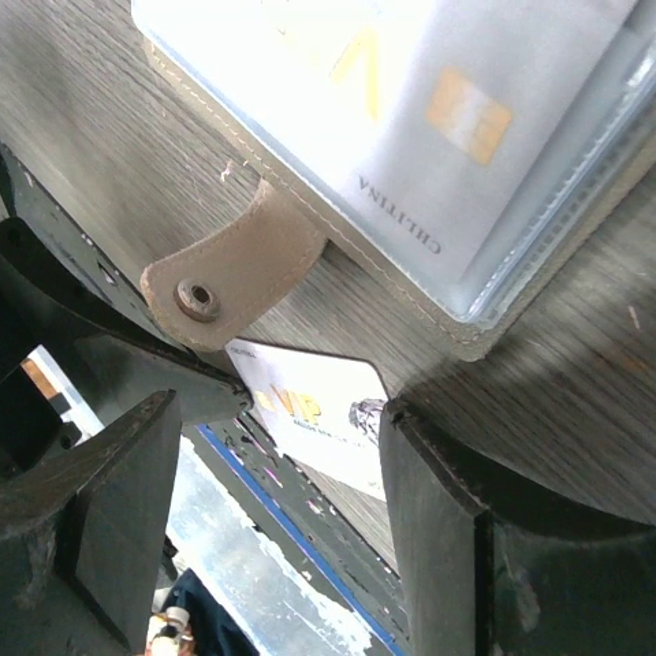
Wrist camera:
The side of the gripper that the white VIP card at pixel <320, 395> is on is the right.
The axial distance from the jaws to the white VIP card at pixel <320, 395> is 19 mm.
